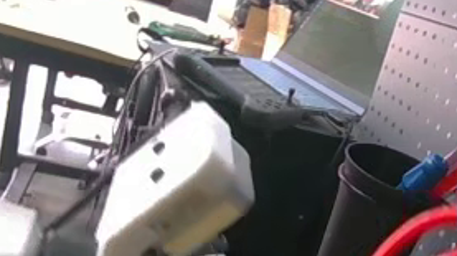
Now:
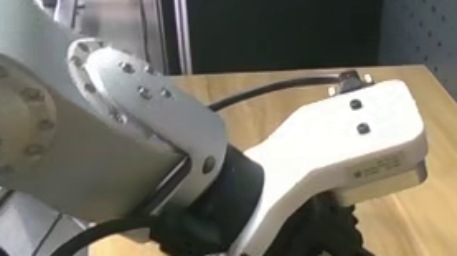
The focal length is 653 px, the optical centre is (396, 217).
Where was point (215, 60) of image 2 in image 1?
out of view
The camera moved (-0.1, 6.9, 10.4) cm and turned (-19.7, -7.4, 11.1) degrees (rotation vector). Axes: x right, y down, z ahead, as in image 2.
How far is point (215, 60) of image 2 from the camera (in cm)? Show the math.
Same point in image 1: out of view, so can't triangulate
Depth by eye ≈ 80.1 cm
